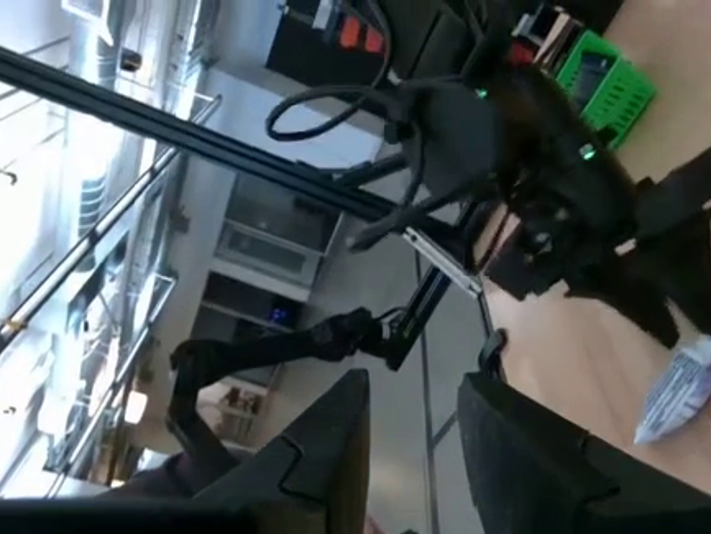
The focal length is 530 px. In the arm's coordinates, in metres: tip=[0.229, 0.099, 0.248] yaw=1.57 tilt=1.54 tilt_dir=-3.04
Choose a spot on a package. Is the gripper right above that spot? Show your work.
Package: at (683, 388)
Going straight down, the gripper lands: right of the picture
Error right in the picture: about -0.061 m
Error up in the picture: about 0.187 m
Picture right, in the arm's axes = (cos(yaw), sin(yaw)) = (cos(1.57), sin(1.57)) = (0.001, 1.000)
Picture up, in the arm's axes = (-sin(yaw), cos(yaw)) = (-1.000, 0.001)
Move = error right * picture right + error up * picture up = -0.061 * (0.001, 1.000) + 0.187 * (-1.000, 0.001) = (-0.187, -0.061) m
New position = tip + move = (0.229, 0.099) + (-0.187, -0.061) = (0.042, 0.038) m
Length of the move = sqrt((-0.187)^2 + (-0.061)^2) = 0.197 m
Lined up (within 0.02 m)? 0.197 >= 0.02, so no
